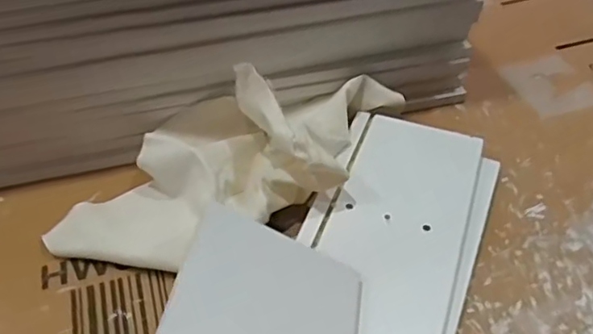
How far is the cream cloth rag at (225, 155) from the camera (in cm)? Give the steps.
Edge pixels: (49, 251), (376, 80)
True size ≈ 31.0 cm
Apparent size = √((376 − 49)² + (251 − 80)²) = 369 px
Focal length ≈ 570 px
Depth = focal length × true size ÷ apparent size = 570 × 31.0 ÷ 369 = 47.9 cm
